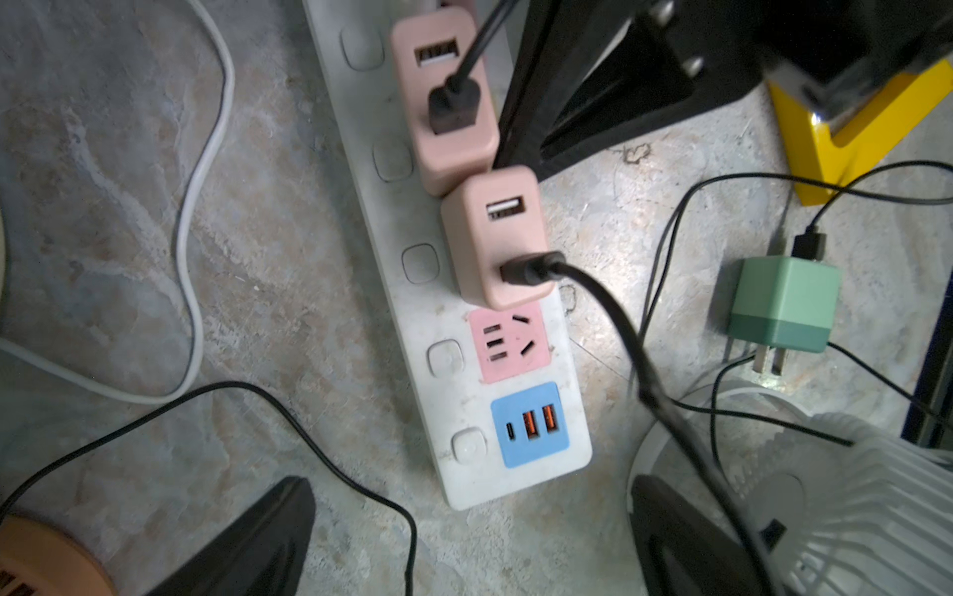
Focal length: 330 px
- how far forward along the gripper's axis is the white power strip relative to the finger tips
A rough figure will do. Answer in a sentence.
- Along where the gripper points, the separation between its tips and the white power strip is 2in.
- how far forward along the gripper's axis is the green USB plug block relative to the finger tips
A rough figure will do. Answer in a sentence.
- Along where the gripper points, the separation between its tips and the green USB plug block is 4in.
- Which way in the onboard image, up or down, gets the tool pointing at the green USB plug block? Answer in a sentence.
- To point straight at the green USB plug block, the robot's hand shifts in its camera picture up.
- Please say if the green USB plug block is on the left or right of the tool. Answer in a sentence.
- From the hand's current position, the green USB plug block is to the right.
